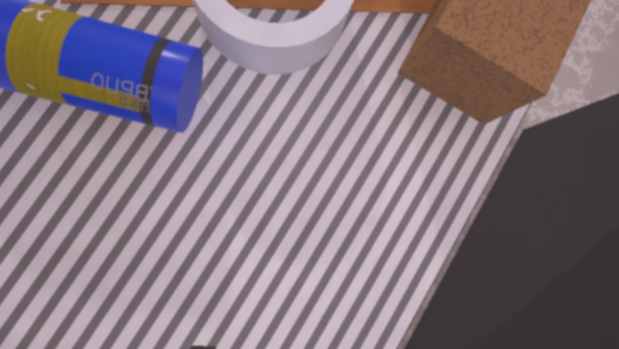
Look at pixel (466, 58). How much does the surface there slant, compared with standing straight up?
Approx. 0 deg.
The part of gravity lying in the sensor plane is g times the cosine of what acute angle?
Approx. 81 deg.
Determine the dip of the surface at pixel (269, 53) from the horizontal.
Approx. 90 deg.
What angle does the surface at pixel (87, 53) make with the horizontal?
Approx. 2 deg.
